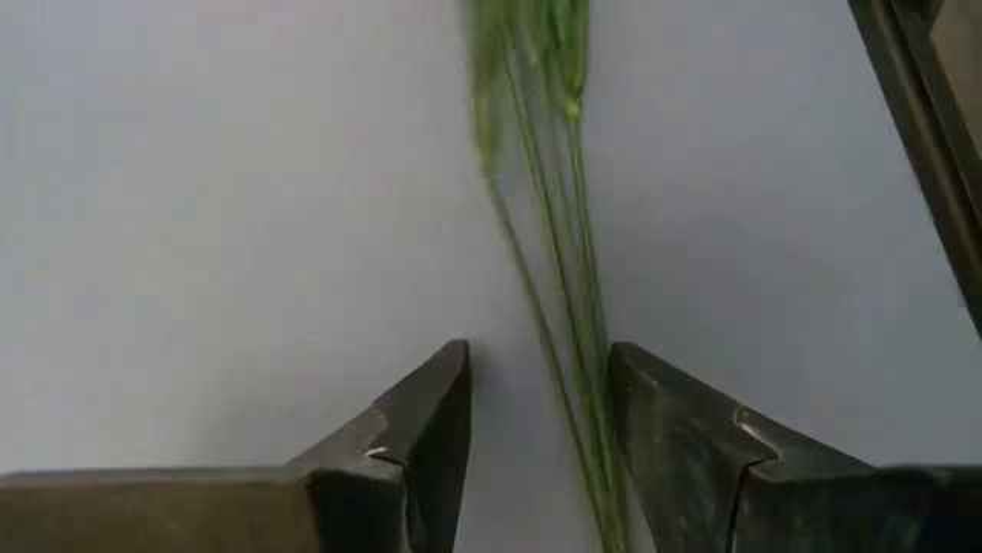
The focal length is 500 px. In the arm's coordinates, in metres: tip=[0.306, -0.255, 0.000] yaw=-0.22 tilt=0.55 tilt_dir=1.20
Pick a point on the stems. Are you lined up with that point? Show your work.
Stems: pixel (586, 461)
Spot straight below the gripper: (536, 368)
Error right in the picture ≈ 0.012 m
Error up in the picture ≈ -0.021 m
Picture right, in the arm's axes = (cos(yaw), sin(yaw)) = (cos(-0.22), sin(-0.22)) = (0.976, -0.218)
Picture up, in the arm's axes = (-sin(yaw), cos(yaw)) = (0.218, 0.976)
Move = error right × picture right + error up × picture up = 0.012 × (0.976, -0.218) + (-0.021) × (0.218, 0.976) = (0.007, -0.023) m
Goal = tip + move = (0.306, -0.255) + (0.007, -0.023) = (0.313, -0.278) m
Distance to move = √(0.007² + (-0.023)²) = 0.024 m
Lined up (within 0.02 m)? 0.024 ≥ 0.02, so no
